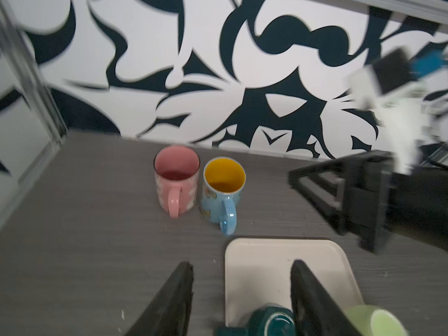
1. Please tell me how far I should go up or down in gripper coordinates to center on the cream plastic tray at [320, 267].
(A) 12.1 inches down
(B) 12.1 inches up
(A) 12.1 inches down
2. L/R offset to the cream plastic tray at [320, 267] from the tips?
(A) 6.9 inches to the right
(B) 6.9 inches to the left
(A) 6.9 inches to the right
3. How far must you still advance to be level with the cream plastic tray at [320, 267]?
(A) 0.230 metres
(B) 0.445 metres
(A) 0.230 metres
